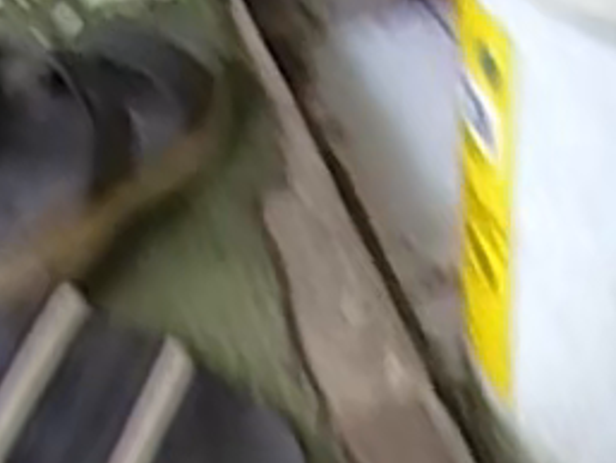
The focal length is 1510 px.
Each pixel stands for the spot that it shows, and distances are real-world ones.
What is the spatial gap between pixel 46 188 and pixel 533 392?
0.292 metres

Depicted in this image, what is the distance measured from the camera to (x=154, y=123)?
854mm

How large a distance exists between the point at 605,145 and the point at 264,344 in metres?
0.233

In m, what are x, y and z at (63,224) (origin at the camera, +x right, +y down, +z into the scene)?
(-0.123, -0.003, 0.781)

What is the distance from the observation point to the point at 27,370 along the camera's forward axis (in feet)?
2.153

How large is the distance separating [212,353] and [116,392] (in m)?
0.108

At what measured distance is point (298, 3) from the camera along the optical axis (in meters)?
1.207

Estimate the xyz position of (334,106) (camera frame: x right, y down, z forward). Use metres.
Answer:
(0.021, -0.100, 1.214)

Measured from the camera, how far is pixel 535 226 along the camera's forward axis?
0.668 meters

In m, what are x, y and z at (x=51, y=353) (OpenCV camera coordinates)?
(-0.109, 0.052, 0.657)

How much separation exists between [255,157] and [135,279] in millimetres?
127

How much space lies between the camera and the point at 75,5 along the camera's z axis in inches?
40.28

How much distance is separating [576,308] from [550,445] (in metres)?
0.091

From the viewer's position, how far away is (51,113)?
86.0 cm

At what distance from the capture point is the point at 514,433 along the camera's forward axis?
751mm

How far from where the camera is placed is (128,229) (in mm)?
786

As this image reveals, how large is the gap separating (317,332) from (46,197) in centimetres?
17.1

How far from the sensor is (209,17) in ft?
3.275
